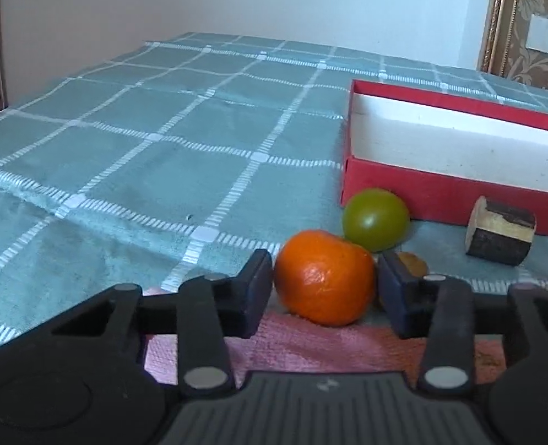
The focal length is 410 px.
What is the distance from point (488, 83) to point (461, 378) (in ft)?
2.181

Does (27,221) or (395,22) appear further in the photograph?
(395,22)

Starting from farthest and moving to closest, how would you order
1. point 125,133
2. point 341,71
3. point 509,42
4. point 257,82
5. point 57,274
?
point 509,42, point 341,71, point 257,82, point 125,133, point 57,274

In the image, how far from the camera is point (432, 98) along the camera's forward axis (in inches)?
14.57

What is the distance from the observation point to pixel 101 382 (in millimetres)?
62

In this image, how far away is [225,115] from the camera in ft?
1.198

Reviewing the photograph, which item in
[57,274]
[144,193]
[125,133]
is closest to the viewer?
[57,274]

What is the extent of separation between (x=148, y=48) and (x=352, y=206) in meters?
0.518

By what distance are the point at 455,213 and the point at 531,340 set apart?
0.177 metres

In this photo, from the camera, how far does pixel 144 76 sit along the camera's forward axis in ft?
1.492

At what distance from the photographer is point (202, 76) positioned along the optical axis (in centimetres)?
46.5

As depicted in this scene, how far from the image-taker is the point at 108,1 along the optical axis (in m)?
0.794

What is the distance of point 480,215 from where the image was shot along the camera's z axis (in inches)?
7.92

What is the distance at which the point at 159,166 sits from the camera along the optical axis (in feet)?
0.914

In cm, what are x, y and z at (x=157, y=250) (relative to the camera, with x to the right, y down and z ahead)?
(-6.0, 1.6, 20.7)

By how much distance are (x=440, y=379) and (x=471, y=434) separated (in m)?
0.014

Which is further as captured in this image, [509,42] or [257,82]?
[509,42]

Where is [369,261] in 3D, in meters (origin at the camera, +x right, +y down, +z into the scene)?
(0.038, 0.016, 0.163)

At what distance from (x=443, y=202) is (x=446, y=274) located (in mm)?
48

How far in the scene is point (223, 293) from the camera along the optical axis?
0.353 feet

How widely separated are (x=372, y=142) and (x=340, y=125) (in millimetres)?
44

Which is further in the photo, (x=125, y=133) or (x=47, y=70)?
(x=47, y=70)

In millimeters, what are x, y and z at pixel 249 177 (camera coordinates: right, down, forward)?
(-17, -30, 277)
